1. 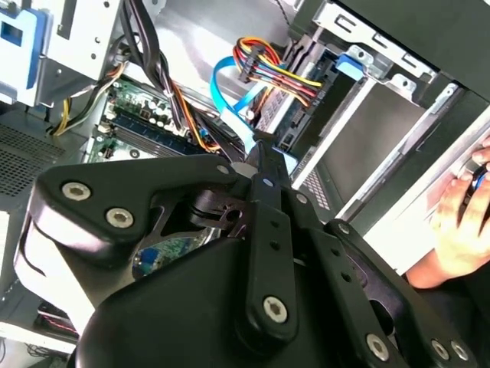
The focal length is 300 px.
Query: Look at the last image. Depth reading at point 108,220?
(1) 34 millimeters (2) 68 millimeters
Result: 2
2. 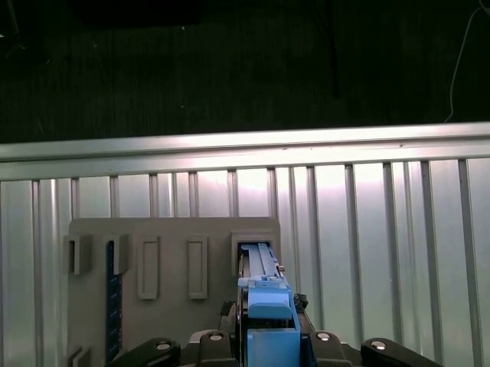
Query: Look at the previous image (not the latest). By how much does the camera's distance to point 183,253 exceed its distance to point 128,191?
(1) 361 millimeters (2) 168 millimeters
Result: 1
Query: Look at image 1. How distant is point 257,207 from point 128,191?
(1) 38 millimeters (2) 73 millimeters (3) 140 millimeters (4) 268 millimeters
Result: 1
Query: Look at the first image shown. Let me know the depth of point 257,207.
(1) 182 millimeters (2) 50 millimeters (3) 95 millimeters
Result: 3
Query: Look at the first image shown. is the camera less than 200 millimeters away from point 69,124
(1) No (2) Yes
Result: 1
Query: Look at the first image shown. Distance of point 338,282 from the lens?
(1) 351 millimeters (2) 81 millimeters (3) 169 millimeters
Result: 2
